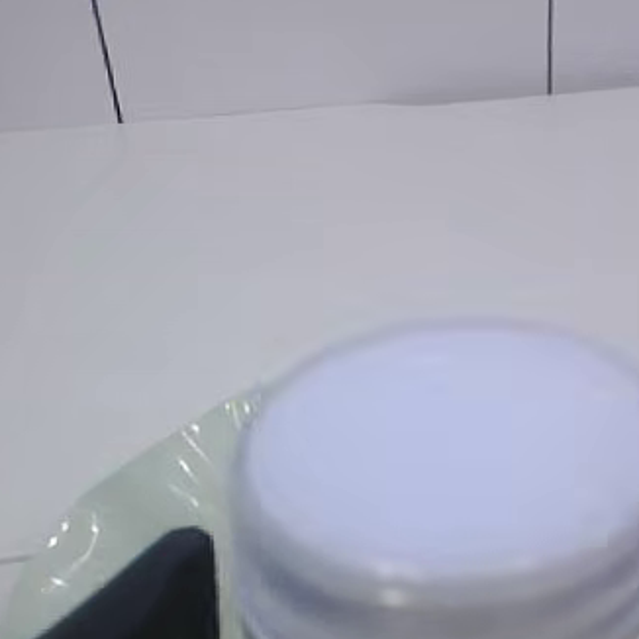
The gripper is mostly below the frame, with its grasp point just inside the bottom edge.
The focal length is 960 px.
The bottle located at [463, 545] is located 2 inches from the end effector's fingertips.
